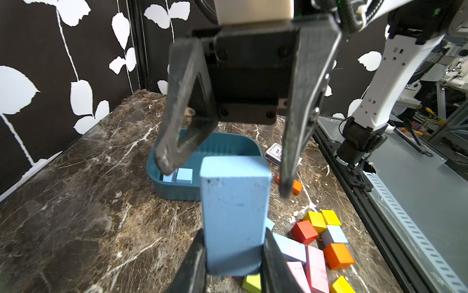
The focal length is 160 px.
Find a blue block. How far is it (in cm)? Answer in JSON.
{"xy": [234, 177], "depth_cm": 6.4}
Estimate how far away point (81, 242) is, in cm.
25.8
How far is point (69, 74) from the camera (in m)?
0.40
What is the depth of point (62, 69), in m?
0.38
